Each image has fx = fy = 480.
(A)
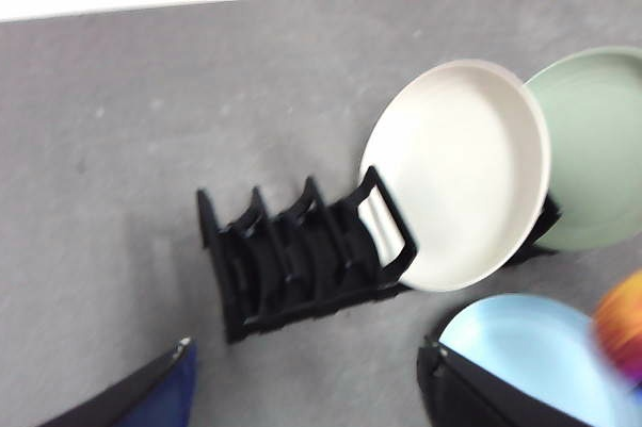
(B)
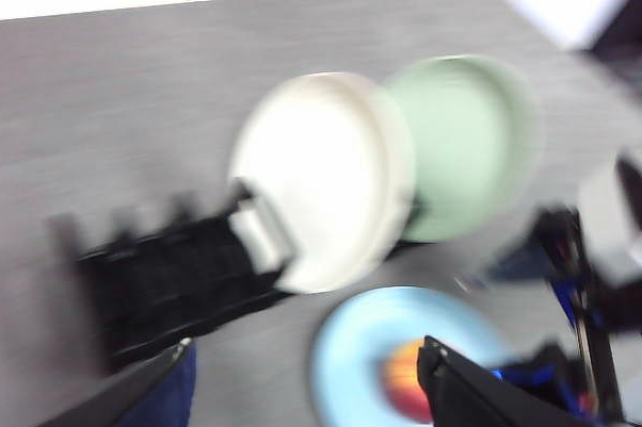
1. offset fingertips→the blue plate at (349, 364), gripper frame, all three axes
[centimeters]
3.9cm right, 18.8cm down, 28.4cm forward.
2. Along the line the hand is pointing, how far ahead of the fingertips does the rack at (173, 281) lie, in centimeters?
30.4cm.
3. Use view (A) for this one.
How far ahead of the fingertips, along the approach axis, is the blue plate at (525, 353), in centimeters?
28.7cm.
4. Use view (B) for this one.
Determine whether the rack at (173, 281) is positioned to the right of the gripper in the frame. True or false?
False.
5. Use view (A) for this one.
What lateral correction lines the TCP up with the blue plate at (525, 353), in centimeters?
20.6cm right.
